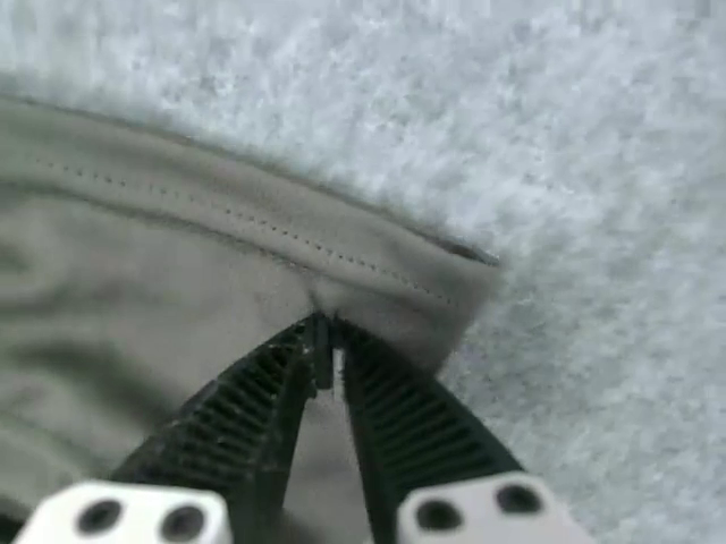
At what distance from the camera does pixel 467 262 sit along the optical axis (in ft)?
0.363

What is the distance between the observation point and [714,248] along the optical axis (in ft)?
0.373

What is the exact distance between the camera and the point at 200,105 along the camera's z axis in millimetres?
102

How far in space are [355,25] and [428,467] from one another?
0.264 ft

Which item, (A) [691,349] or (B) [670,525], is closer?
(A) [691,349]

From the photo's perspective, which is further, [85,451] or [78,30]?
[85,451]

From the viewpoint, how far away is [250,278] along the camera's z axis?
113 millimetres

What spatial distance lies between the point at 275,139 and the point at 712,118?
0.088m

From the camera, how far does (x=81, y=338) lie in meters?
0.119

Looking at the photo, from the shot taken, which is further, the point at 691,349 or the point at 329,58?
the point at 691,349

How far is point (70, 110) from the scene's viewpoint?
10.1cm

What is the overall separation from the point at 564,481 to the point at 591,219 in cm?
7.3

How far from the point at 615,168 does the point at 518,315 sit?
3.8 cm

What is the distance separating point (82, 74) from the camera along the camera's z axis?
0.100m

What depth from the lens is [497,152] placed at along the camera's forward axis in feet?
0.347

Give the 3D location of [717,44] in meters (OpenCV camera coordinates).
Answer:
(0.069, -0.042, 0.098)

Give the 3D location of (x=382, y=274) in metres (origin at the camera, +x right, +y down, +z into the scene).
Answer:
(0.006, 0.002, 0.109)
